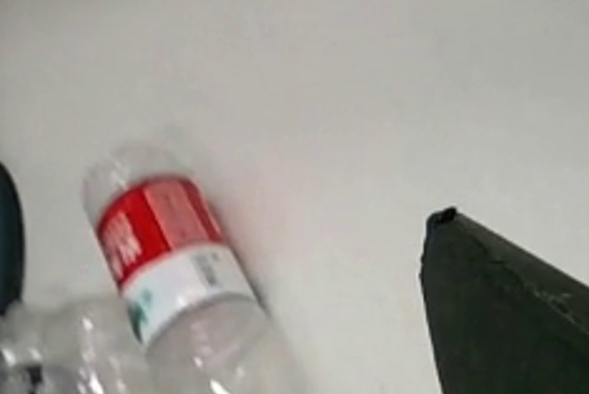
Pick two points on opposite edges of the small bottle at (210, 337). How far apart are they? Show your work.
True span: about 6.1 cm
Edges: (153, 369), (261, 310)
Apparent span = sqrt((261 - 153)^2 + (369 - 310)^2) = 123 px
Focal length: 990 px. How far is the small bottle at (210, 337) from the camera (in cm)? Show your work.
Depth = focal length * true span / apparent span = 990 * 6.1 / 123 = 49.1 cm
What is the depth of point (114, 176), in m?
0.56
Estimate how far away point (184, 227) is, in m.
0.52
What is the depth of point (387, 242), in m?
0.47
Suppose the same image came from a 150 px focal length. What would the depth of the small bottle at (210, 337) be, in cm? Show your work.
Depth = focal length * true span / apparent span = 150 * 6.1 / 123 = 7.4 cm
